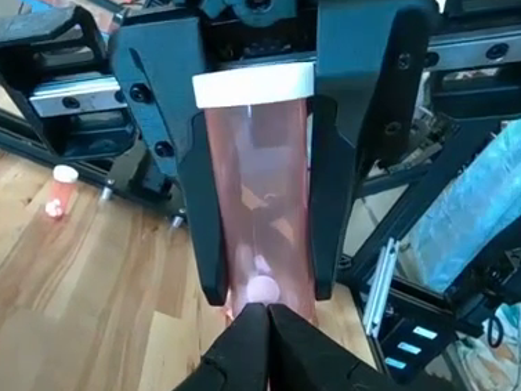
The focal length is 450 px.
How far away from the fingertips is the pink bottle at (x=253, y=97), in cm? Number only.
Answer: 6.2
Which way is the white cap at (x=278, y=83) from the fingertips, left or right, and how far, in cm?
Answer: right: 0.2
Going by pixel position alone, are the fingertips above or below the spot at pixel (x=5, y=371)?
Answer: Above.
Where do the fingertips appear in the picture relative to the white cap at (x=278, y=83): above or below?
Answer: Below.
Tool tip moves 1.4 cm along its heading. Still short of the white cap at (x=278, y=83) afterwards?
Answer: Yes.
